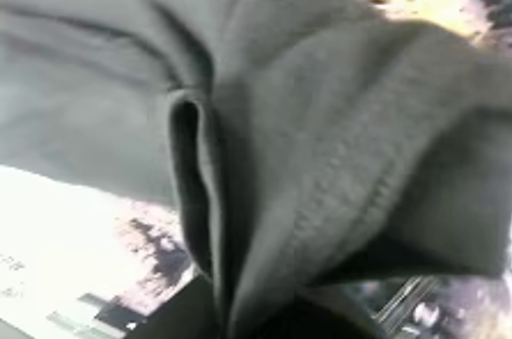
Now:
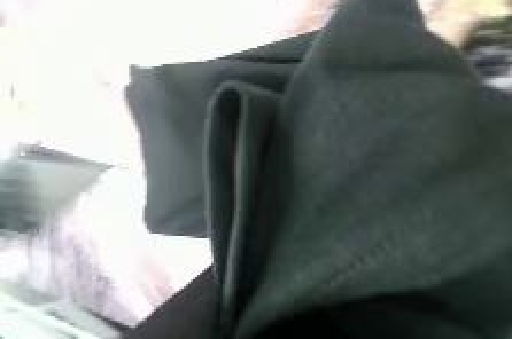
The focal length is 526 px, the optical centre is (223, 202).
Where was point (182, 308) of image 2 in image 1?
on the gripper
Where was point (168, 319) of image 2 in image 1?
on the gripper
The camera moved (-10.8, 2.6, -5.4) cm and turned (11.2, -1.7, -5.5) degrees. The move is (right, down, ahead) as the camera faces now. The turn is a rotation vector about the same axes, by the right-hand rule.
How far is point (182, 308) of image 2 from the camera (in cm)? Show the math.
Match in image 1: it moves with the camera, so can't triangulate
Depth by eye: about 12.6 cm
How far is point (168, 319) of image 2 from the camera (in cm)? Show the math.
Match in image 1: it moves with the camera, so can't triangulate
Depth by eye: about 11.9 cm
